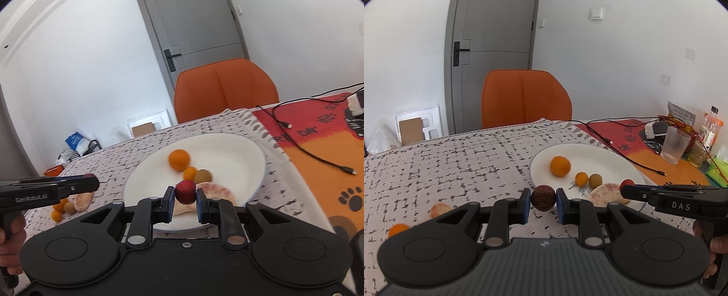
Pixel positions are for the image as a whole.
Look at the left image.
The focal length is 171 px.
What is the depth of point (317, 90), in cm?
65.7
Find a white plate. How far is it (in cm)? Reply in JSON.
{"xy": [239, 146], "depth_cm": 26.1}
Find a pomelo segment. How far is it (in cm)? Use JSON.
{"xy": [218, 189], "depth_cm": 19.9}
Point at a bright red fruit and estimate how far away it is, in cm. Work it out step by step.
Pixel: (185, 192)
Opposite edges: (185, 179), (185, 204)
Size in the image = 204 - 179 = 25 px
True size ≈ 1.9 cm
Depth = focal length × true size / size in the image = 171 × 1.9 / 25 = 13.0 cm
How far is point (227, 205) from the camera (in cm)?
8.9
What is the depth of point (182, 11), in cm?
124.2
